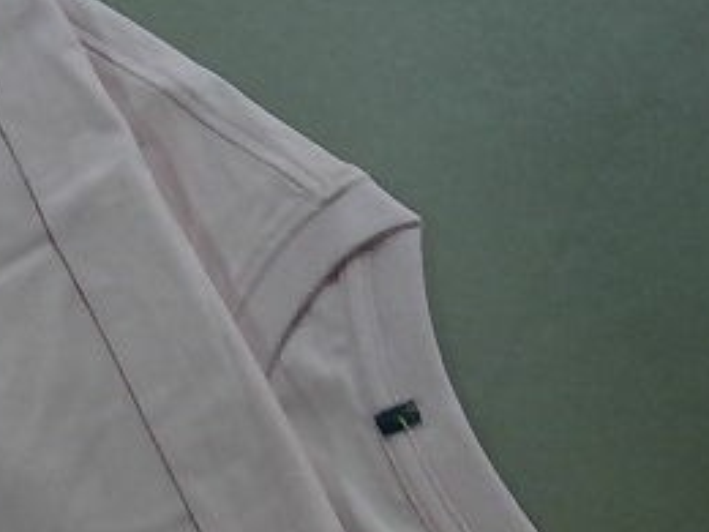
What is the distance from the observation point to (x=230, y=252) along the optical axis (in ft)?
1.233

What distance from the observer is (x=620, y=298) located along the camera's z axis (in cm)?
36.1

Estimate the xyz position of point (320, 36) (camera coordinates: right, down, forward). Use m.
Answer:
(-0.011, -0.071, 0.399)

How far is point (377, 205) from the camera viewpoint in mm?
376

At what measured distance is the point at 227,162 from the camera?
38.5 cm

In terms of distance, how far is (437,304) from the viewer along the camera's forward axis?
36.6 centimetres

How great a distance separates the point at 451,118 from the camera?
38.5cm

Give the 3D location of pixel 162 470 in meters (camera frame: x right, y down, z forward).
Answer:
(-0.055, 0.059, 0.357)

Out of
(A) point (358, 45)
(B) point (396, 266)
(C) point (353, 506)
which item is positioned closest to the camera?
(C) point (353, 506)

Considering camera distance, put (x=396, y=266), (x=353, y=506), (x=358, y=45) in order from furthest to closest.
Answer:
(x=358, y=45) > (x=396, y=266) > (x=353, y=506)

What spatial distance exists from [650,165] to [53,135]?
0.182 metres

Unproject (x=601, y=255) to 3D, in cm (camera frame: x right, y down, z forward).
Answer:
(7.1, -0.3, 36.6)

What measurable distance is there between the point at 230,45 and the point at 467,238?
10.0 cm

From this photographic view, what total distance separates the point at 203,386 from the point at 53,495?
5.3cm

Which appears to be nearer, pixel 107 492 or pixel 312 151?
pixel 107 492

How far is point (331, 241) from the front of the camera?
0.374m

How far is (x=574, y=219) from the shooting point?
1.216 ft

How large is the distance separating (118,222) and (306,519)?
0.108 meters

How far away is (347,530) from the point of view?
345mm

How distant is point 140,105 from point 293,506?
5.31 inches

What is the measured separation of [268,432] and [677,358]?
0.116 m

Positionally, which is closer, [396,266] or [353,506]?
[353,506]
